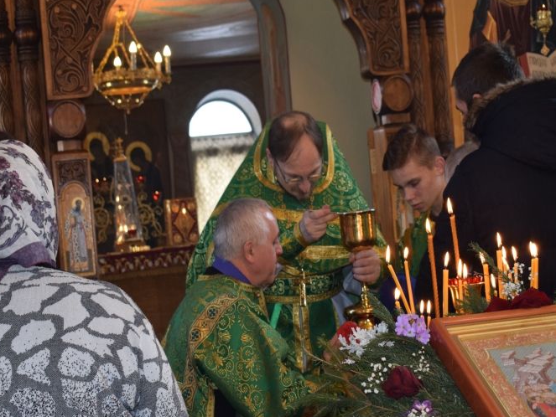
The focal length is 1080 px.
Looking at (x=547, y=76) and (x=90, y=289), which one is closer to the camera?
(x=90, y=289)

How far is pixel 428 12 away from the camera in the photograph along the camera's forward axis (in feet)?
22.8

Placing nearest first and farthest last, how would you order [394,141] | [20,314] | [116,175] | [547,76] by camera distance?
[20,314] → [547,76] → [394,141] → [116,175]

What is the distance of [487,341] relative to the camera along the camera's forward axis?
6.69 ft

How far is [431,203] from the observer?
3.85 m

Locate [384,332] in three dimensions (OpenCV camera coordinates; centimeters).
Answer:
(22, 25, 222)

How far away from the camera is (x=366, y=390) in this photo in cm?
211

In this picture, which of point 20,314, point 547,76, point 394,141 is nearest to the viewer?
point 20,314

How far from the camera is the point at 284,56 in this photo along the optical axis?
28.8 ft

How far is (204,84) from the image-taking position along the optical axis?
18844 millimetres

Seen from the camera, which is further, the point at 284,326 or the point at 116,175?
the point at 116,175

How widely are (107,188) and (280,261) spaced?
10349 millimetres

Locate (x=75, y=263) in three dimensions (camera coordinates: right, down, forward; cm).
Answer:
(-114, 31, 609)

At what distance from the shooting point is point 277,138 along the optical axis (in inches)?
155

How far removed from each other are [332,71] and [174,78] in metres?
10.6

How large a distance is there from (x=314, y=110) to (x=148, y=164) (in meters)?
9.55

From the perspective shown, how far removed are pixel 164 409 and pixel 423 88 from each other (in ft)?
16.8

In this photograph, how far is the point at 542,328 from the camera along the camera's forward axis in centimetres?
208

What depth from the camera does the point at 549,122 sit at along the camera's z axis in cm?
275

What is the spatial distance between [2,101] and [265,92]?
135 inches

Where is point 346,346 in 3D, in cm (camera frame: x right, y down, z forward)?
(14, 29, 225)

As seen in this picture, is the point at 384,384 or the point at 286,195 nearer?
the point at 384,384

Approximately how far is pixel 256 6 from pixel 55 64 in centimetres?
350
